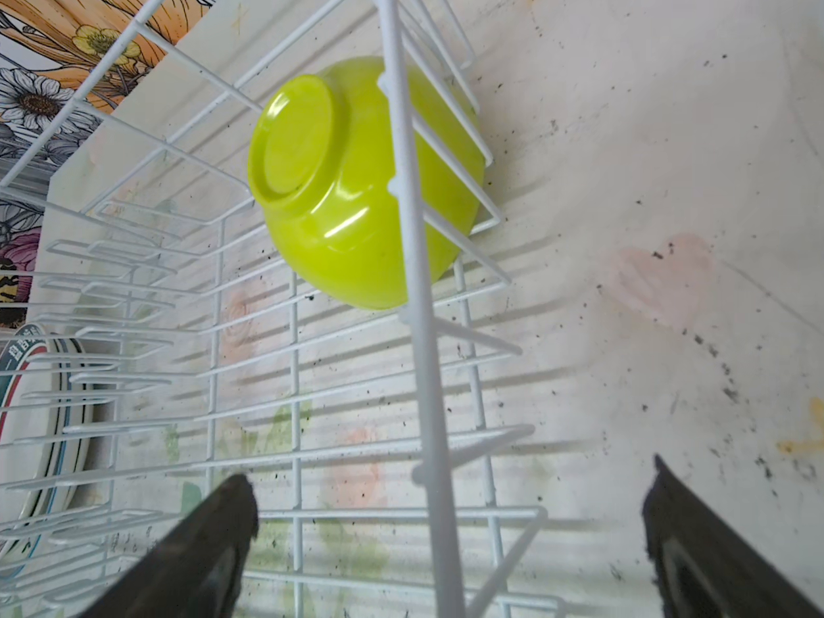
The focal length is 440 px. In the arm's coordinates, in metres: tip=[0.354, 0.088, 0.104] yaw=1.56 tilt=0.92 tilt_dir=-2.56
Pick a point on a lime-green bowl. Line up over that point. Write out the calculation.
Lime-green bowl: pixel (323, 162)
Spot straight below the gripper: (590, 441)
Offset right in the image ≈ -0.061 m
Offset up in the image ≈ 0.093 m
Image right, in the arm's axes = (cos(yaw), sin(yaw)) = (cos(1.56), sin(1.56)) = (0.011, 1.000)
Image up, in the arm's axes = (-sin(yaw), cos(yaw)) = (-1.000, 0.011)
Move = offset right * image right + offset up * image up = -0.061 * (0.011, 1.000) + 0.093 * (-1.000, 0.011) = (-0.094, -0.060) m
Goal = tip + move = (0.354, 0.088) + (-0.094, -0.060) = (0.260, 0.028) m
Distance to move = sqrt((-0.094)^2 + (-0.060)^2) = 0.112 m
Lined up to begin with (within 0.02 m)? 0.112 >= 0.02, so no
